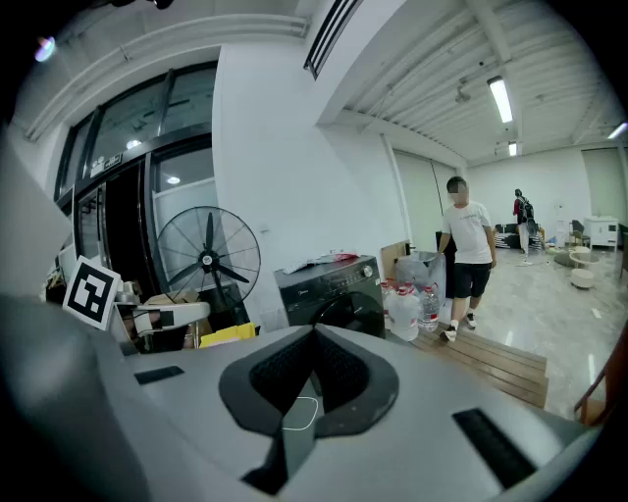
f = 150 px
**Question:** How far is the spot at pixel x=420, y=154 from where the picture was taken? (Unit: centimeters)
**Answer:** Roughly 232.0 cm.

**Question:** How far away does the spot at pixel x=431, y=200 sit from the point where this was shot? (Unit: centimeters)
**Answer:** Roughly 246.5 cm.

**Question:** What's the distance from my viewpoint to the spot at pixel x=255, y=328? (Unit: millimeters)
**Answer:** Roughly 917 mm.

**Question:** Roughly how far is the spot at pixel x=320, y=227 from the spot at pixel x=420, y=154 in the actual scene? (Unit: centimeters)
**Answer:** Roughly 286.0 cm.

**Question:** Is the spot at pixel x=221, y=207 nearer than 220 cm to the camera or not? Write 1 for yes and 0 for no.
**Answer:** 1

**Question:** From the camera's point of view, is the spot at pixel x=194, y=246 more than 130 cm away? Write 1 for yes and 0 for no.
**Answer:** 0

